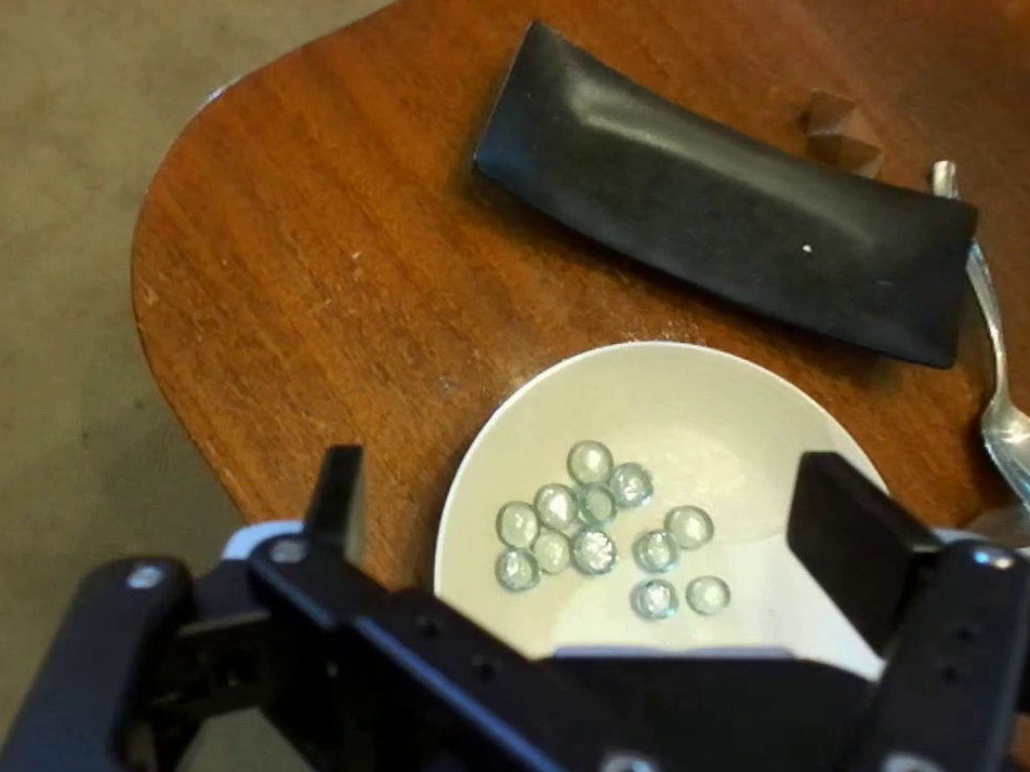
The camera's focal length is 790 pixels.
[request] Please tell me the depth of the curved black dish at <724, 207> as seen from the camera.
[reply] Around 41.1 cm
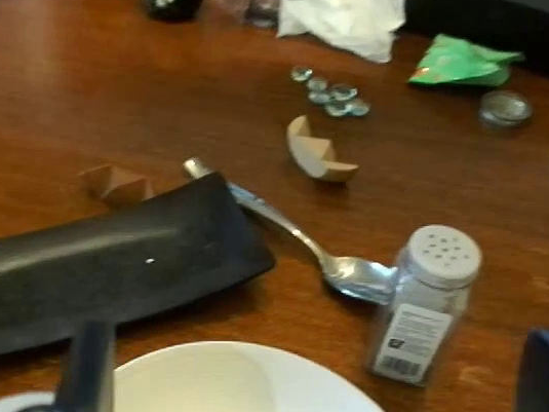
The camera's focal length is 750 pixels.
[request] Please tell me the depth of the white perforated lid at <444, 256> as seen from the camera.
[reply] Around 42.5 cm
